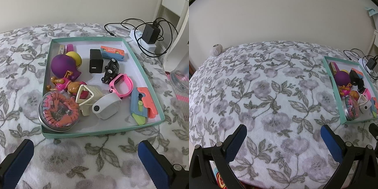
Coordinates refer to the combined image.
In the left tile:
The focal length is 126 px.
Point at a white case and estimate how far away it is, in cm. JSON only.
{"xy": [106, 107], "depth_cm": 19.9}
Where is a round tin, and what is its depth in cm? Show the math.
Pixel: (59, 111)
Endpoints: (39, 105), (78, 117)
Apparent span = √((78 - 39)² + (117 - 105)²) = 41 px
Actual span ≈ 6.6 cm
Depth = focal length × actual span / apparent span = 126 × 6.6 / 41 = 20.3 cm
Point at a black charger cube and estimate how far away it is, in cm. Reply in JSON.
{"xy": [96, 61], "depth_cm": 26.6}
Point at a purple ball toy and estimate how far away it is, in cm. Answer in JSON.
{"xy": [61, 65], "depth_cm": 24.2}
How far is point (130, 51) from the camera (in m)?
0.320
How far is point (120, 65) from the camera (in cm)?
31.5
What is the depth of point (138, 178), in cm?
17.6
